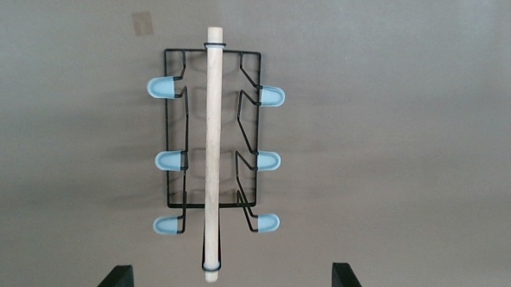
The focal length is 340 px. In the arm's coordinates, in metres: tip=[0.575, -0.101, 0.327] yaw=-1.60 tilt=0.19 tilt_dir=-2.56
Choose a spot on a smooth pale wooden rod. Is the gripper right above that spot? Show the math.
Smooth pale wooden rod: at (210, 153)
Spot straight below the gripper: (222, 131)
Error right in the picture ≈ -0.013 m
Error up in the picture ≈ 0.016 m (measured in the arm's xy plane; from this camera angle, the point appears below the landing spot)
Picture right, in the arm's axes = (cos(yaw), sin(yaw)) = (cos(-1.60), sin(-1.60)) = (-0.029, -1.000)
Picture up, in the arm's axes = (-sin(yaw), cos(yaw)) = (1.000, -0.029)
Move = error right × picture right + error up × picture up = -0.013 × (-0.029, -1.000) + 0.016 × (1.000, -0.029) = (0.016, 0.013) m
New position = tip + move = (0.575, -0.101) + (0.016, 0.013) = (0.591, -0.088) m
Distance to move = √(0.016² + 0.013²) = 0.021 m
Lined up (within 0.02 m)? 0.021 ≥ 0.02, so no
